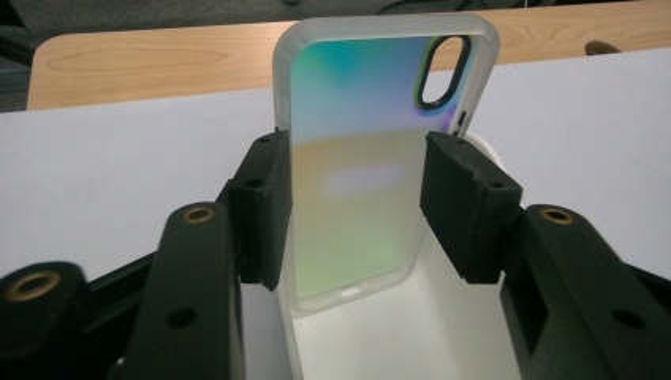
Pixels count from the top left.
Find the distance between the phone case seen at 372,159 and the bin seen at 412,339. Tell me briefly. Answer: About 11.2 cm, straight-line.
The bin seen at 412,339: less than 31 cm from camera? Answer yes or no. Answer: Yes
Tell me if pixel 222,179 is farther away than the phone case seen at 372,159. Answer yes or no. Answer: Yes
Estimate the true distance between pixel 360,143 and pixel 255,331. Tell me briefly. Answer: About 12.0 cm, straight-line.
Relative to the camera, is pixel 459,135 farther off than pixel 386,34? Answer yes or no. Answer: Yes
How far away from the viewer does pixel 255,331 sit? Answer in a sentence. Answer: I'd say 18.4 cm.
